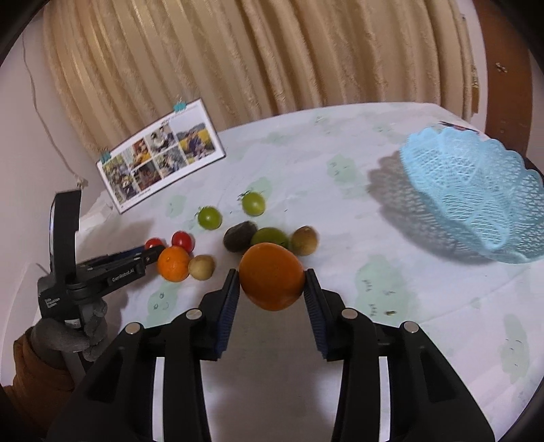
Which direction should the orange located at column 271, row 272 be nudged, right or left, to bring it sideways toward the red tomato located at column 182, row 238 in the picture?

left

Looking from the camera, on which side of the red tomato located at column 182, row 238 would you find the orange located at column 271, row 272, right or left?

right

